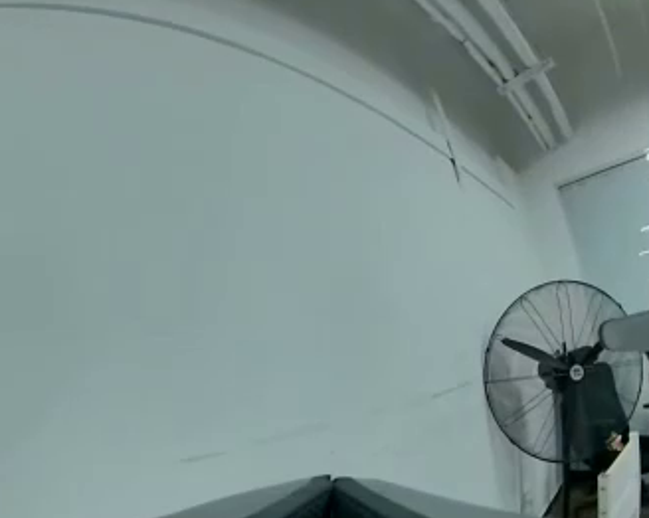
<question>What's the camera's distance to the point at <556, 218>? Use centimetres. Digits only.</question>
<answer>219.1</answer>
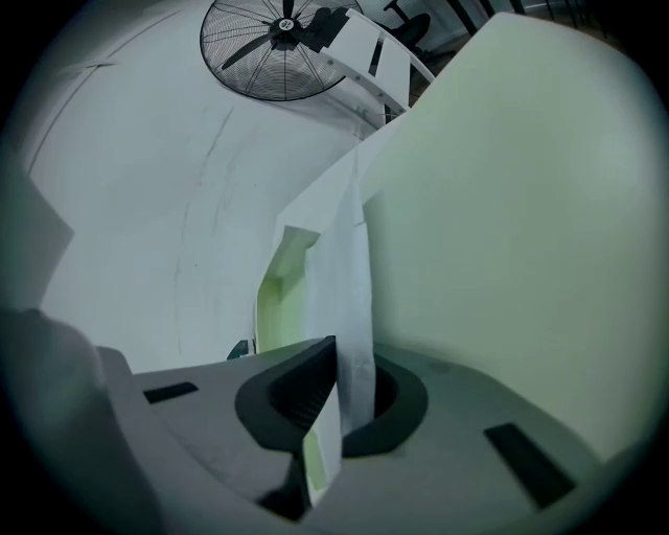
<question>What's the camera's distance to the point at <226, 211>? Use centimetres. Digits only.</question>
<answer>49.2</answer>
